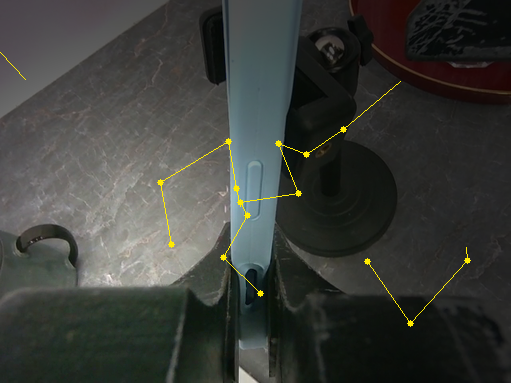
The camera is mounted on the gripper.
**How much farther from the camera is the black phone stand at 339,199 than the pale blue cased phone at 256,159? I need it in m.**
0.20m

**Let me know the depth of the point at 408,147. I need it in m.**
0.29m

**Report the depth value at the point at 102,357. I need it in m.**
0.03m

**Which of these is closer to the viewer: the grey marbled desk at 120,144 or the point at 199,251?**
The point at 199,251

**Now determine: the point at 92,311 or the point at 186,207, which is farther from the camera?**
The point at 186,207

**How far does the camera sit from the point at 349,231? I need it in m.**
0.26m

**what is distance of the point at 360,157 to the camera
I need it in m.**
0.28m

